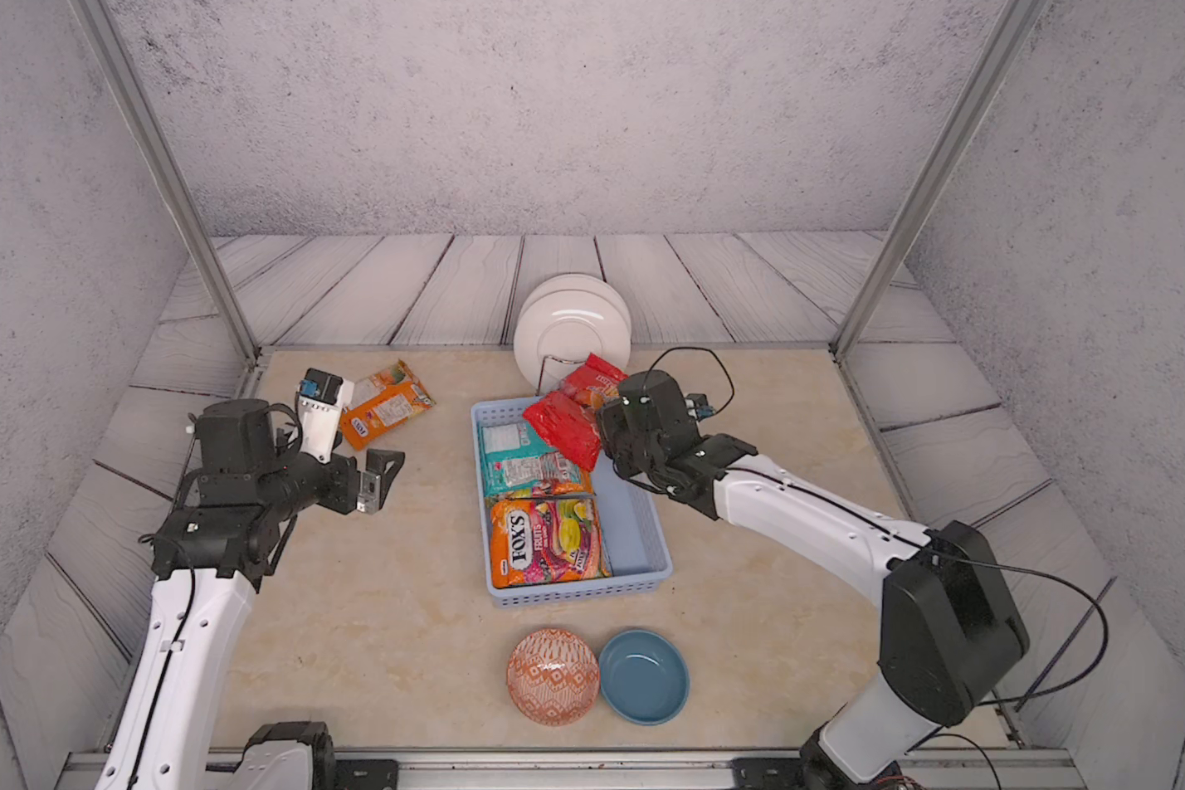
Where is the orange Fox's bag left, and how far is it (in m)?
(534, 540), 0.895 m
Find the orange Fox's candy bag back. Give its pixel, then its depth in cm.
(384, 398), 113.0 cm
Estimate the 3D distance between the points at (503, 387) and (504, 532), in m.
0.33
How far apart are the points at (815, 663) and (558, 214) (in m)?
0.77
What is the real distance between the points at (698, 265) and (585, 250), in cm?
20.8
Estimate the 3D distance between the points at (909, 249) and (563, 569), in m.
0.80
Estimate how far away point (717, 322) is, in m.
1.23
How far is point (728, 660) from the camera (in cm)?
85.2
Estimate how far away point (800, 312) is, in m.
1.21
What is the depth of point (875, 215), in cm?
105.1
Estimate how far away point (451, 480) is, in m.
1.04
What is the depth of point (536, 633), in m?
0.82
